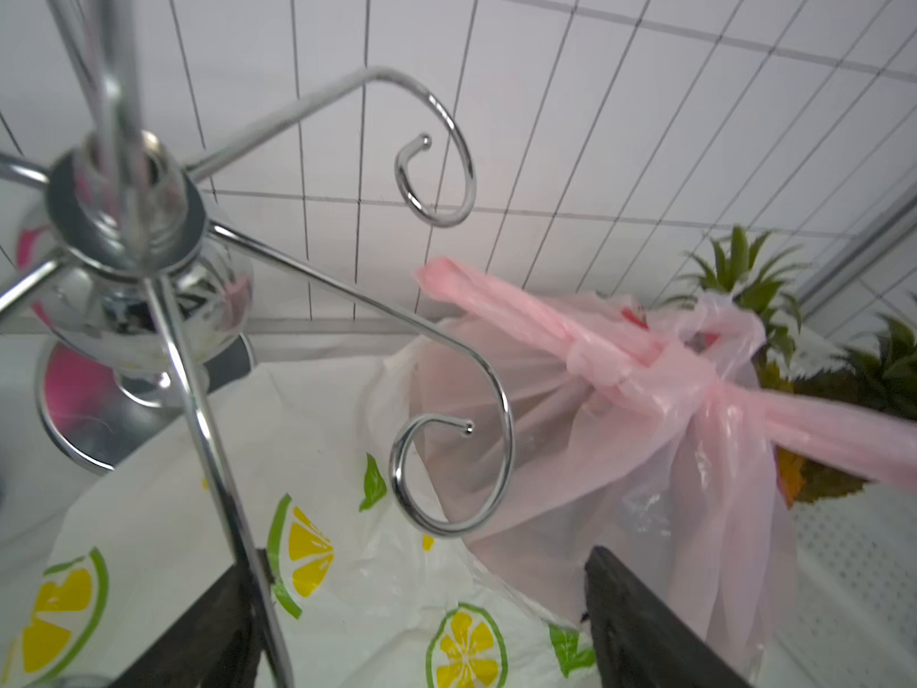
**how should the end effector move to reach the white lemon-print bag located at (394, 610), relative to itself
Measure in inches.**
0.4 inches to the left, 7.8 inches down and 4.1 inches forward.

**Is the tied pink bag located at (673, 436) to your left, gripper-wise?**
no

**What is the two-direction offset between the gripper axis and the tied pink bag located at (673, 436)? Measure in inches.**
5.0 inches to the right and 1.3 inches down.

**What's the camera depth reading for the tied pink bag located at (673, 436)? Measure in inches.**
Approximately 7.3 inches.

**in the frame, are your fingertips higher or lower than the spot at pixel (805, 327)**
Lower.

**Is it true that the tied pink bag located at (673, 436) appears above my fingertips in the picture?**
Yes.

